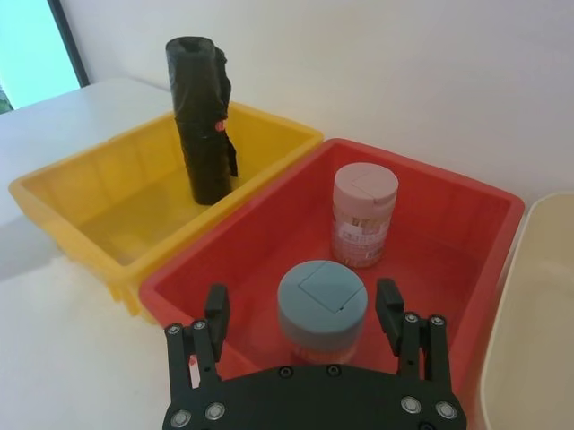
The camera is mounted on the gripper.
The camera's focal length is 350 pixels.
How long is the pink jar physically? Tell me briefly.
Best guess, 3.5 inches.
